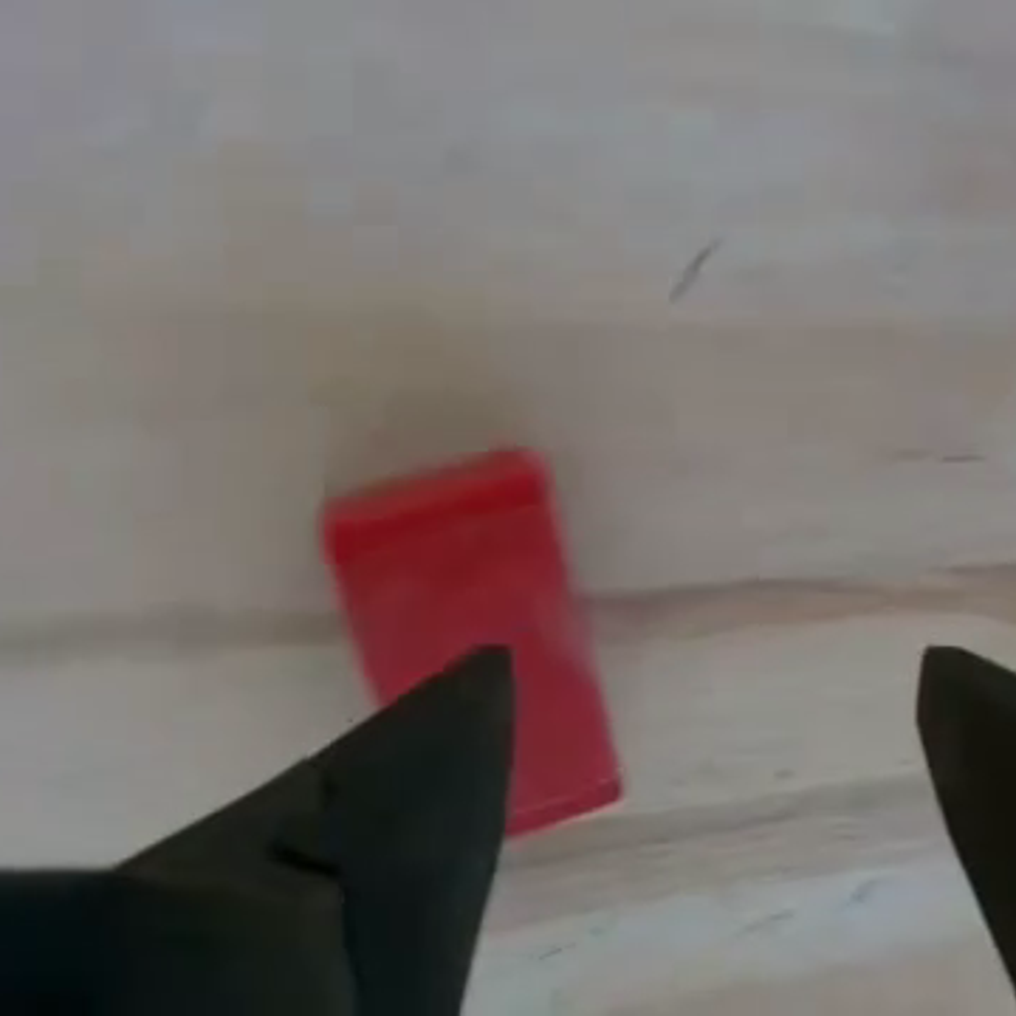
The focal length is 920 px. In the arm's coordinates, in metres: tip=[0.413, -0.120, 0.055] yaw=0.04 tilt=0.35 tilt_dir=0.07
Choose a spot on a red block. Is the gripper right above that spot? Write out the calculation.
Red block: pixel (438, 540)
Spot straight below the gripper: (581, 529)
Gap right in the image ≈ -0.027 m
Gap up in the image ≈ 0.006 m
Image right, in the arm's axes = (cos(yaw), sin(yaw)) = (cos(0.04), sin(0.04)) = (0.999, 0.040)
Image up, in the arm's axes = (-sin(yaw), cos(yaw)) = (-0.040, 0.999)
Move = gap right × image right + gap up × image up = -0.027 × (0.999, 0.040) + 0.006 × (-0.040, 0.999) = (-0.027, 0.005) m
Goal = tip + move = (0.413, -0.120) + (-0.027, 0.005) = (0.386, -0.115) m
Length of the move = √((-0.027)² + 0.005²) = 0.027 m
Lined up (within 0.02 m)? 0.027 ≥ 0.02, so no
